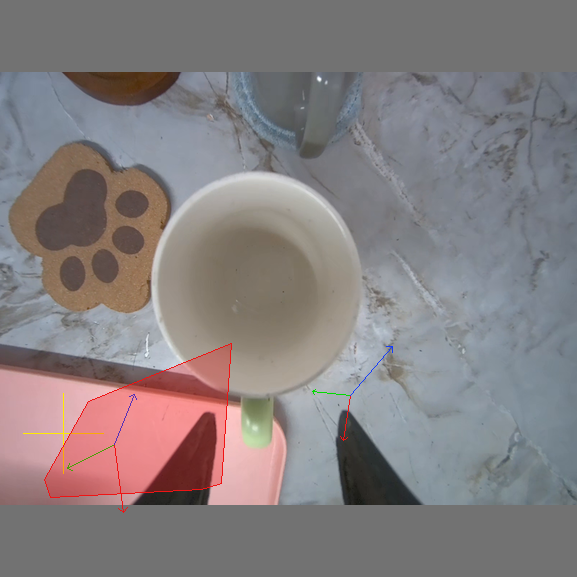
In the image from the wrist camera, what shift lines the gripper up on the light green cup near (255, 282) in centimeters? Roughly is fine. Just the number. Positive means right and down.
(-2, +0)
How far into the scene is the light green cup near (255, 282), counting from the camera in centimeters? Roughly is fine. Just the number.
19
